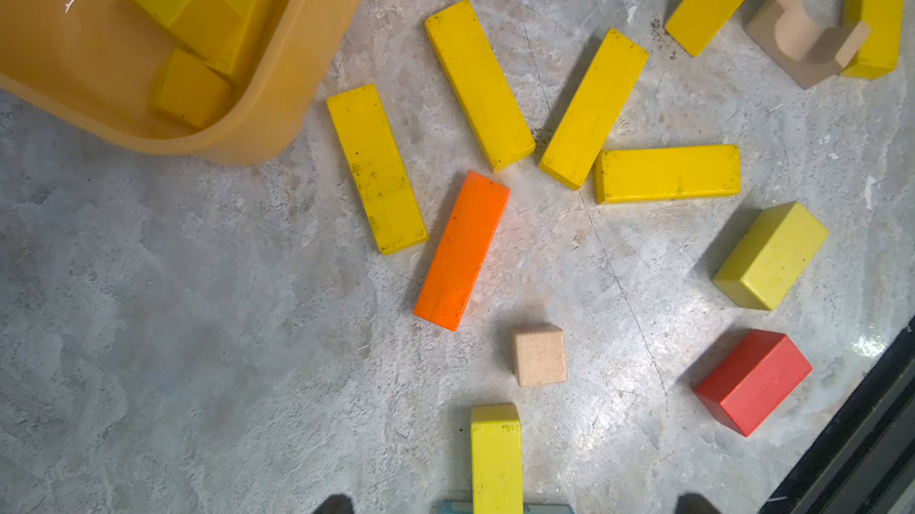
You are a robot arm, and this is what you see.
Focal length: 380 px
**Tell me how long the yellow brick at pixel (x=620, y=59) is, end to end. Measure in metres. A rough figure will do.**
approx. 0.09 metres

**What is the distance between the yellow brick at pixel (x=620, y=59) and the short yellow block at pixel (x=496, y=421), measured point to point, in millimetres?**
approx. 217 millimetres

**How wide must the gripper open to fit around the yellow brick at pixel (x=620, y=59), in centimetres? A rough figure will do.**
approx. 3 centimetres

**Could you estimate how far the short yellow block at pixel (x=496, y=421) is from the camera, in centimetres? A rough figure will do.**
approx. 22 centimetres

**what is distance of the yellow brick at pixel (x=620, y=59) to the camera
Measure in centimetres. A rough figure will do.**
approx. 23 centimetres

